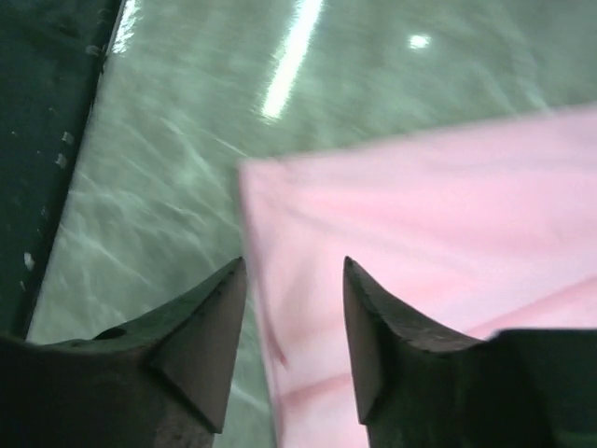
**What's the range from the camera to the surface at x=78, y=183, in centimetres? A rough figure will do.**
18 cm

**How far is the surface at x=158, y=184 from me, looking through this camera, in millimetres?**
188 mm

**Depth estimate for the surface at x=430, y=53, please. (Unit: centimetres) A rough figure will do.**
21 cm

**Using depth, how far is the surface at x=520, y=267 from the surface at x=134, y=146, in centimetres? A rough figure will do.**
28 cm

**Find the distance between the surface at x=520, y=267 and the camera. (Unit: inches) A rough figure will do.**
11 in

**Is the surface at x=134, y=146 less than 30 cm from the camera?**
yes

